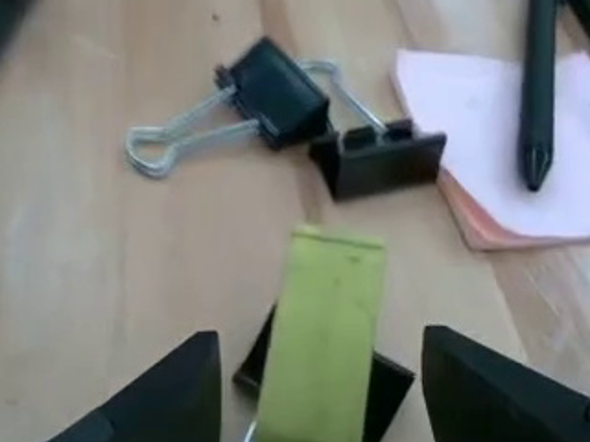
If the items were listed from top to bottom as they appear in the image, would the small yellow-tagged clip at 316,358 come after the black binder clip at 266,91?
Yes.
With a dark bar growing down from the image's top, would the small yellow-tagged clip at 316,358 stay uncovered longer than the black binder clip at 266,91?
Yes.
